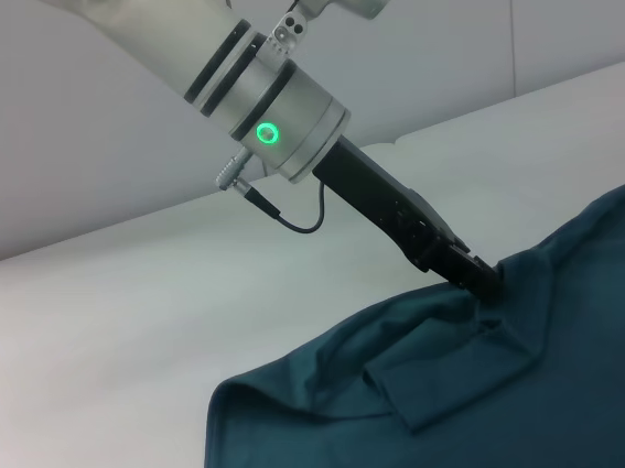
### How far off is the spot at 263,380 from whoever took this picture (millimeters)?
about 425 millimeters

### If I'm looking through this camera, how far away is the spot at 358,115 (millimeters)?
about 858 millimeters

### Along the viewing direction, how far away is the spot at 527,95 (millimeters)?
about 938 millimeters

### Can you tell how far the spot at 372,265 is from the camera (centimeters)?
about 58.4 centimeters

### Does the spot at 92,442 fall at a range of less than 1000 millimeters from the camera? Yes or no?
yes

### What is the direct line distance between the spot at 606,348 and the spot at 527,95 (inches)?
about 23.4 inches

